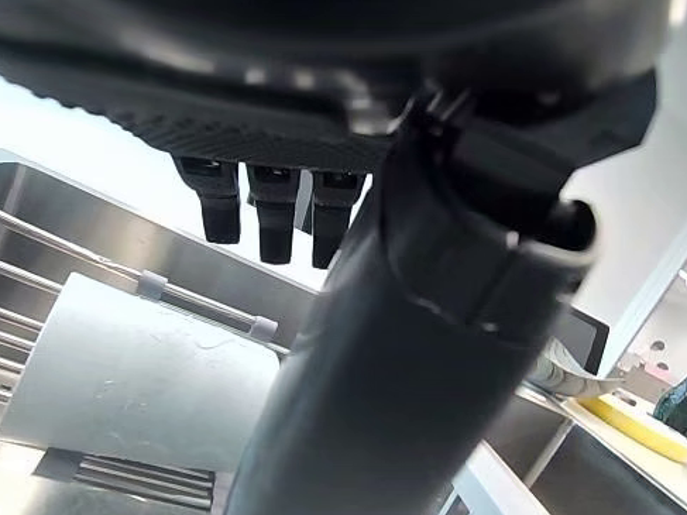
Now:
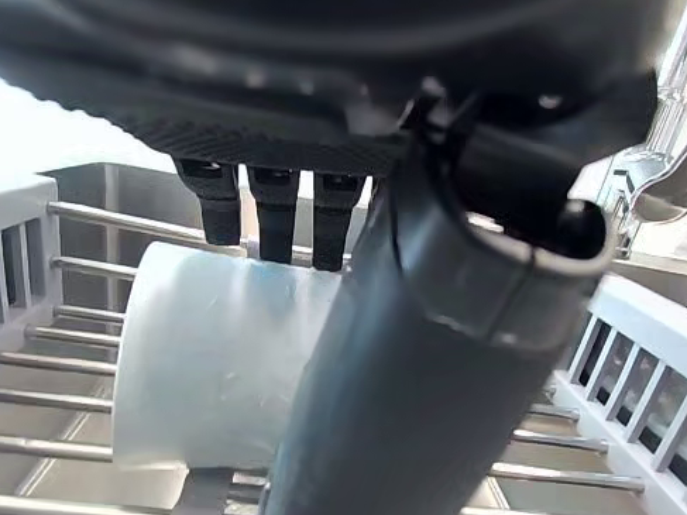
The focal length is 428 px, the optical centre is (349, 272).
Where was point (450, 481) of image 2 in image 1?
on the gripper
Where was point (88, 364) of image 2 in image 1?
out of view
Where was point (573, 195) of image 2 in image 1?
on the gripper
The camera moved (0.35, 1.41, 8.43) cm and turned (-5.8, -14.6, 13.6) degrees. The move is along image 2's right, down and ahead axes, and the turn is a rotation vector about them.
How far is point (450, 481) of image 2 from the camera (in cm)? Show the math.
Same point in image 1: it moves with the camera, so can't triangulate
Depth by eye ≈ 6.8 cm
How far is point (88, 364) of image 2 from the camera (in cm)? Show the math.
Same point in image 1: out of view, so can't triangulate
Depth by eye ≈ 20.6 cm
